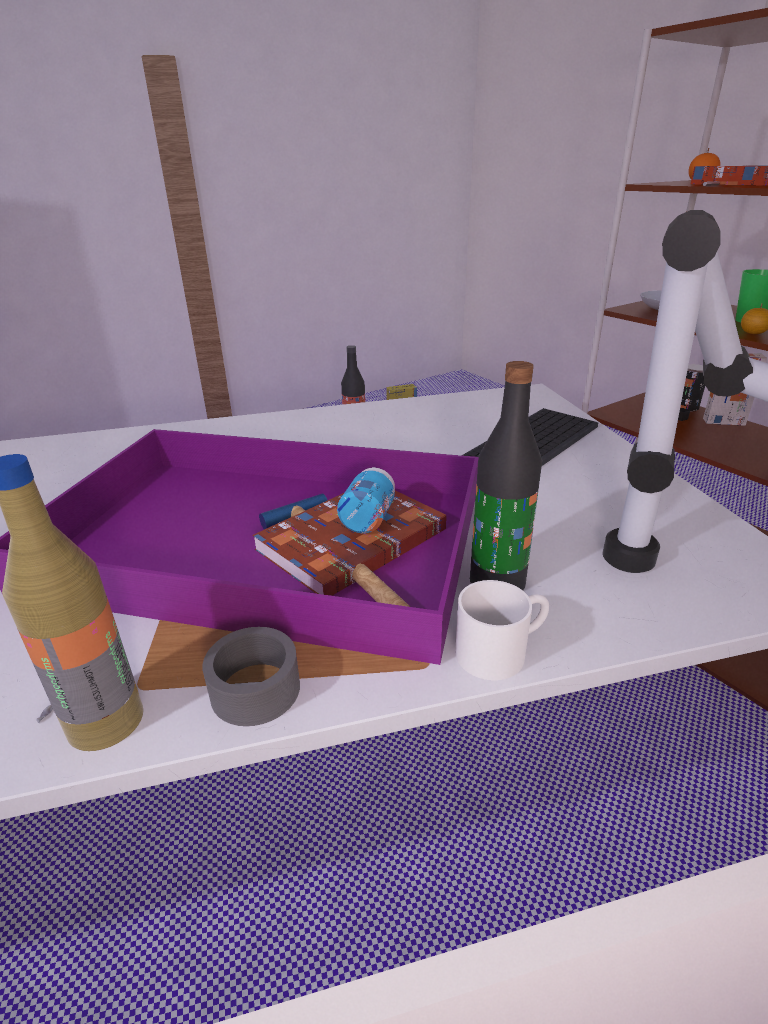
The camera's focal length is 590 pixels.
What is the Euclidean distance between the bottle at pixel (x=507, y=487) and the spot at pixel (x=417, y=569)?
Answer:
20.1 cm
How far off is the book at pixel (x=341, y=548) from the spot at pixel (x=627, y=530)?
Answer:
39.5 cm
Quick one: depth of the bottle at pixel (x=507, y=487)?
Answer:
69.5 cm
If you stretched a string from the spot at pixel (x=172, y=314) straight to the spot at pixel (x=651, y=897), how long would it be?
Answer:
292.8 cm
Estimate the camera's range to the book at pixel (x=341, y=548).
Answer:
83.5 cm
Depth to the spot at pixel (x=686, y=293), please.
Answer:
64.6 cm
